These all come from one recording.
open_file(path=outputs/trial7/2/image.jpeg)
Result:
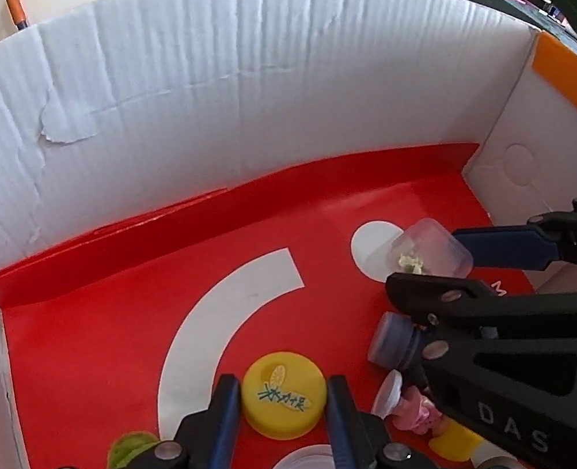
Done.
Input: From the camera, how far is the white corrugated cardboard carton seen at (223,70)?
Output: The white corrugated cardboard carton seen at (223,70) has a depth from the camera of 10.9 cm.
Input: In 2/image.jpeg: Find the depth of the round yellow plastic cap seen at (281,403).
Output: The depth of the round yellow plastic cap seen at (281,403) is 10.9 cm.
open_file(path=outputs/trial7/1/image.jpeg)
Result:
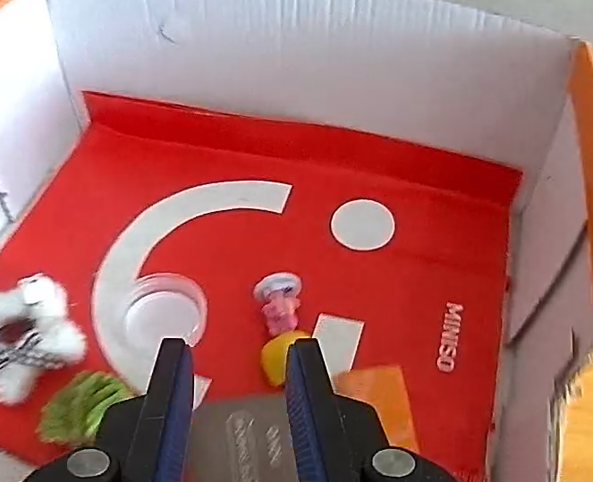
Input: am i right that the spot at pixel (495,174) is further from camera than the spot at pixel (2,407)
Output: yep
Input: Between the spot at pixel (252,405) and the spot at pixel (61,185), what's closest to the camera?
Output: Of the spot at pixel (61,185) and the spot at pixel (252,405), the one nearer the lens is the spot at pixel (252,405).
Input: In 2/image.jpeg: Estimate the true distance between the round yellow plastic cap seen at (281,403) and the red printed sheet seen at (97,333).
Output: From the round yellow plastic cap seen at (281,403) to the red printed sheet seen at (97,333) it is 8.1 cm.
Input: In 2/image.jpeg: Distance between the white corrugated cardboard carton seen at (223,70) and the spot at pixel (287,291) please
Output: The vector from the white corrugated cardboard carton seen at (223,70) to the spot at pixel (287,291) has a length of 9.0 cm.
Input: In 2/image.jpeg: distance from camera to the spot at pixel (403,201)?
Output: The camera sees the spot at pixel (403,201) at a depth of 18.2 cm.
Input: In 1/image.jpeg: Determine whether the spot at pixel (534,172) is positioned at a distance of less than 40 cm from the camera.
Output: yep
